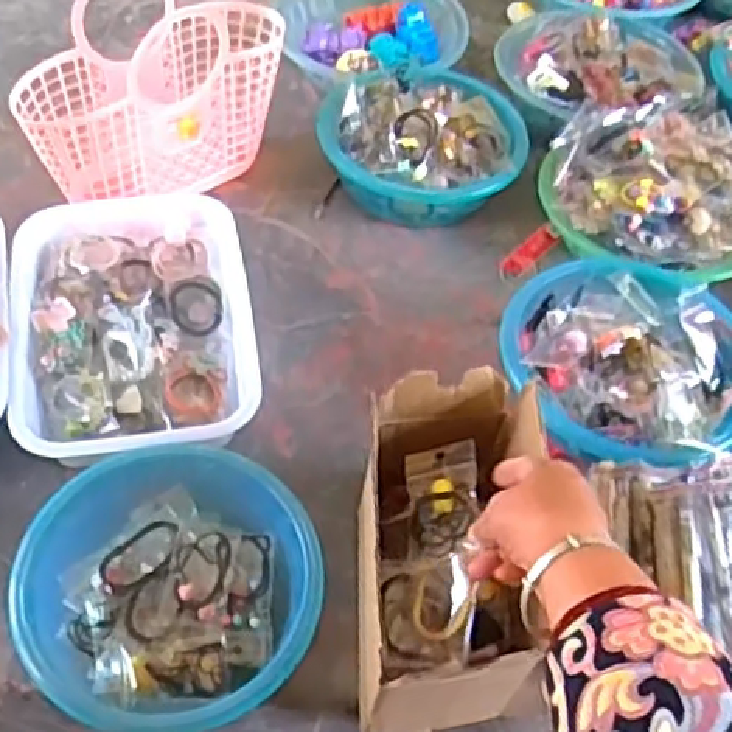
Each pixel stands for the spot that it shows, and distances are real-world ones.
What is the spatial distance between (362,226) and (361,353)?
0.193 meters

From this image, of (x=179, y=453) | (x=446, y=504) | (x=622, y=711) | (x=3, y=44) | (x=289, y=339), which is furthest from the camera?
(x=3, y=44)

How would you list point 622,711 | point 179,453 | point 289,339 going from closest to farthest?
1. point 622,711
2. point 179,453
3. point 289,339

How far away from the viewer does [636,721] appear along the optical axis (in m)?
0.395

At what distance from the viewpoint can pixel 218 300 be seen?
0.868 m

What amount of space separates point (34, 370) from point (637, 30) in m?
0.851

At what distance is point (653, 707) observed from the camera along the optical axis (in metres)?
0.393

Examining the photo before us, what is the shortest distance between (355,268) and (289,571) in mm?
373

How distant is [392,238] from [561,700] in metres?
0.662

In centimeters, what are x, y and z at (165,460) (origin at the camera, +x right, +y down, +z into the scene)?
(-16.3, 7.7, 73.7)

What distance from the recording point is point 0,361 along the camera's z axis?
0.774 metres

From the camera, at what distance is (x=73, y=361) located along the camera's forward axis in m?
0.804

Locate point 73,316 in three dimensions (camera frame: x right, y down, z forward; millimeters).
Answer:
(-269, -46, 829)

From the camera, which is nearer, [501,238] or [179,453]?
[179,453]

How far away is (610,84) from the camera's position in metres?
1.109

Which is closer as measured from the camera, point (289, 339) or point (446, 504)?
point (446, 504)

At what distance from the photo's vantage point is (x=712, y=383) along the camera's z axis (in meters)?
0.833

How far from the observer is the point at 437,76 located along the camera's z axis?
3.510 feet

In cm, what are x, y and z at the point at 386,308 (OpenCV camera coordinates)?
(2.0, -5.9, 95.0)

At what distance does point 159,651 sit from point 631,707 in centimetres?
38.5

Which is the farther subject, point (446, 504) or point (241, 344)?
point (241, 344)

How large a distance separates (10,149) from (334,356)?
18.78 inches

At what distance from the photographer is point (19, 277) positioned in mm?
844
